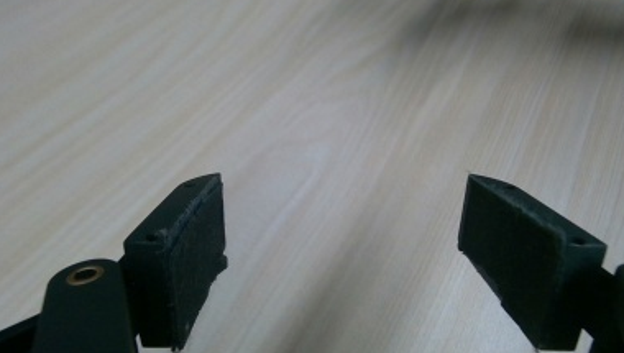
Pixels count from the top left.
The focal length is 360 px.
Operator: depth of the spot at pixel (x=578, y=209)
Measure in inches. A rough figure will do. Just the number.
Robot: 7
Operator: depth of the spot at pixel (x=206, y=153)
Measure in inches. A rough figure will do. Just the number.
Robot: 8
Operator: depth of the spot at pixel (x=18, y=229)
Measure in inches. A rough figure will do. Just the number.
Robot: 7
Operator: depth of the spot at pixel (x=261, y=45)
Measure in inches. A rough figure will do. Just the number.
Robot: 10
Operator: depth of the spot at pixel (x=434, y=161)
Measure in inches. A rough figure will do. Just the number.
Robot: 8
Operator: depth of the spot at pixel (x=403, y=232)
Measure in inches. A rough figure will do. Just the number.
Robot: 7
